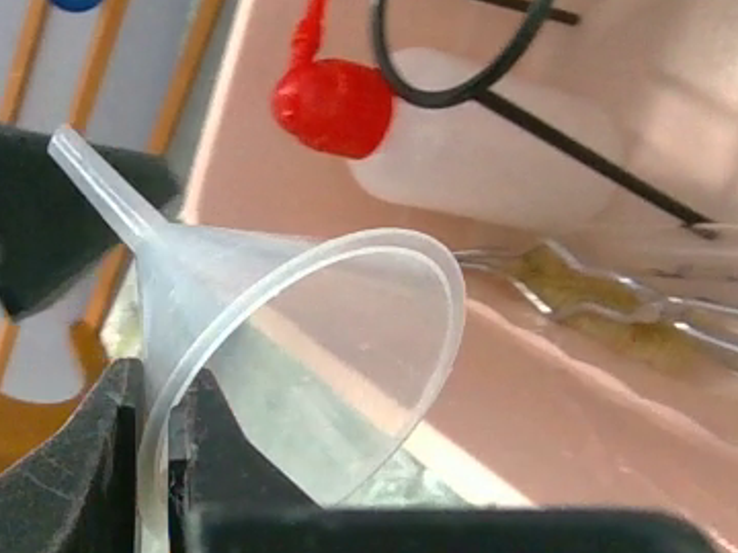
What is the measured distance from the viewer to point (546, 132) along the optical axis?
29.4cm

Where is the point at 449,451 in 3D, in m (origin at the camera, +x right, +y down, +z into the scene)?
(0.020, 0.046, 0.240)

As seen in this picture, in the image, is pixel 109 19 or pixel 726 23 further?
pixel 109 19

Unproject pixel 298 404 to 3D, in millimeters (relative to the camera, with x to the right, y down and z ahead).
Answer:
(-14, 25, 175)

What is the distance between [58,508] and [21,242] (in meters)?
0.19

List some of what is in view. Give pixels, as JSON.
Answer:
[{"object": "clear red-capped squeeze bottle", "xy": [464, 154]}, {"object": "clear plastic funnel", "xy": [320, 361]}]

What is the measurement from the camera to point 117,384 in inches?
4.94

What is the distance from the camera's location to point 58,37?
20.05 inches

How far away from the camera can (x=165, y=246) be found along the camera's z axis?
151mm

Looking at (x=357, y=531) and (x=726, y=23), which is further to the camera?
(x=726, y=23)

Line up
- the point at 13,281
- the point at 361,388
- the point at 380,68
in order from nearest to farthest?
the point at 361,388
the point at 13,281
the point at 380,68

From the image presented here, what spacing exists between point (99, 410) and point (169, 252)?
4.3 centimetres

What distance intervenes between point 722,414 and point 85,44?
0.36m

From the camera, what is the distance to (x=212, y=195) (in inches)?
14.32

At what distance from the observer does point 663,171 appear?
37.1 centimetres

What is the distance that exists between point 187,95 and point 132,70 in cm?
6.2

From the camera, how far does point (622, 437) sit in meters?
0.29

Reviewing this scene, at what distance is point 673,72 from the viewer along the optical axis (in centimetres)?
37.3
